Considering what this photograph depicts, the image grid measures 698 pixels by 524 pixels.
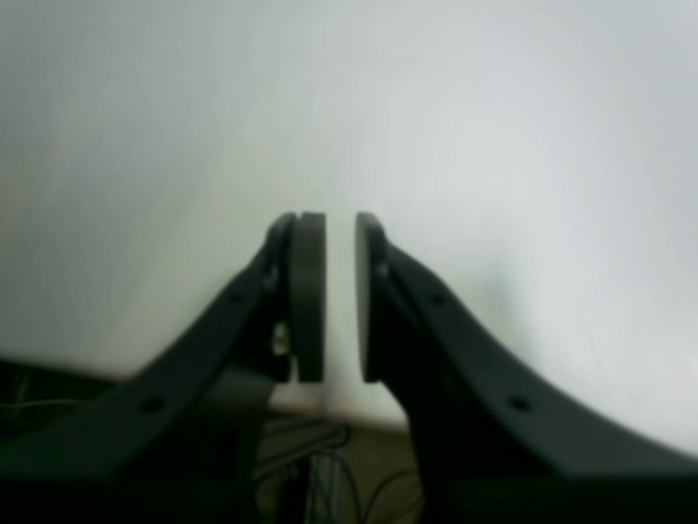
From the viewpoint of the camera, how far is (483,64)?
0.621 ft

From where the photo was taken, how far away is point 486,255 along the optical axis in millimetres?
166

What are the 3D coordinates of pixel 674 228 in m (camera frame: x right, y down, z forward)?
(0.124, -0.013, 0.155)

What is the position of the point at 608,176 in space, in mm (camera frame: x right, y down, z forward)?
(106, -35, 165)

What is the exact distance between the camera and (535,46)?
0.612 ft

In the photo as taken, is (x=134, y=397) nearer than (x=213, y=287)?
Yes

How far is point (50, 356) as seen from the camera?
0.191m

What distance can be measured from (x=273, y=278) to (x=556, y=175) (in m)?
0.136

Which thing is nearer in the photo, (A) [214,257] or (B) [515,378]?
(B) [515,378]

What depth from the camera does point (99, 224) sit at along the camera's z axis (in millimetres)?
206

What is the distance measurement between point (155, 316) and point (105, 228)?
5.9 cm

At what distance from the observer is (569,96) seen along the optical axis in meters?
0.177

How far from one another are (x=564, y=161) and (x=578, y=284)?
53 millimetres

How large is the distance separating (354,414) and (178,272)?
0.106 metres

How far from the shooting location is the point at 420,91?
191mm

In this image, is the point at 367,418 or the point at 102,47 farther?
the point at 102,47

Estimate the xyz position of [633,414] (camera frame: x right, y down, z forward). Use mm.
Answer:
(99, 53, 141)

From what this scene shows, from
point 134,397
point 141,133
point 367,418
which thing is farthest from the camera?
point 141,133

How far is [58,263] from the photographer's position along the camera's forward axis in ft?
0.669

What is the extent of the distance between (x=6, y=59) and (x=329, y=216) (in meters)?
0.253

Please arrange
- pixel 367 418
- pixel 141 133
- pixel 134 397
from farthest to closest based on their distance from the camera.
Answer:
pixel 141 133 > pixel 367 418 > pixel 134 397

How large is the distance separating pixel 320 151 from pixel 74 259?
0.139 m

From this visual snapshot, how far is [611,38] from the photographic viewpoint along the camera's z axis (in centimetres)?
18.0
